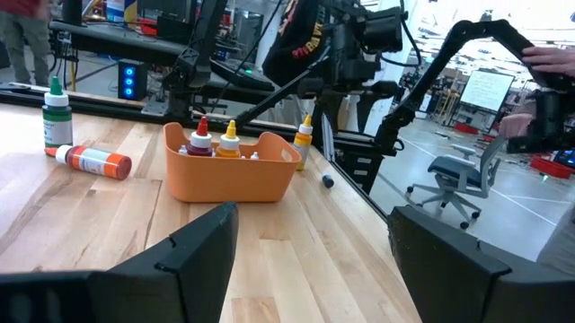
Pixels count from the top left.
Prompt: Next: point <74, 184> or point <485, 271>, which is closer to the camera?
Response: point <485, 271>

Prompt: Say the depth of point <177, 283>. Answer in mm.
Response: 58

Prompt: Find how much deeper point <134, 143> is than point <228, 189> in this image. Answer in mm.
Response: 124

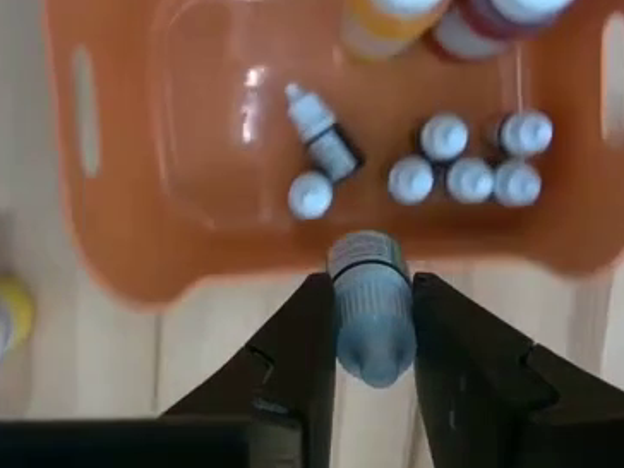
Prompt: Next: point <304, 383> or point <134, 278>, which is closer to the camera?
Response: point <304, 383>

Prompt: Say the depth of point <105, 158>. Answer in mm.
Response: 215

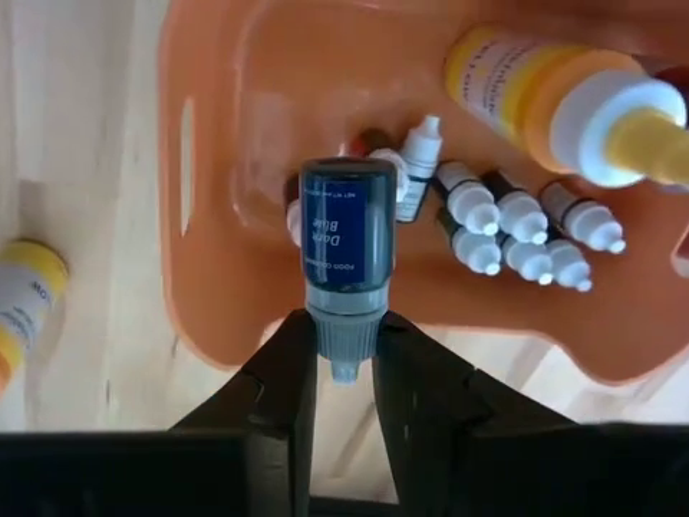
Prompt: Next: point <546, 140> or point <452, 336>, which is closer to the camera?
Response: point <546, 140>

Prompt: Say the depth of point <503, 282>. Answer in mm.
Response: 240

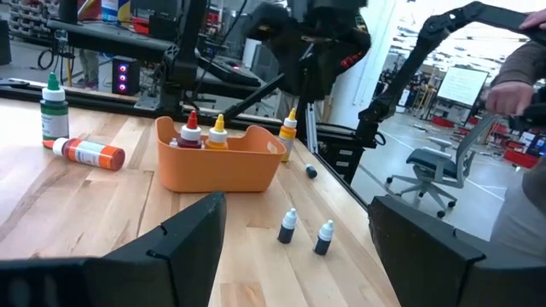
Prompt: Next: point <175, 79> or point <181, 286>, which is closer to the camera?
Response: point <181, 286>

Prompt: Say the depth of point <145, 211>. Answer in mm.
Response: 380

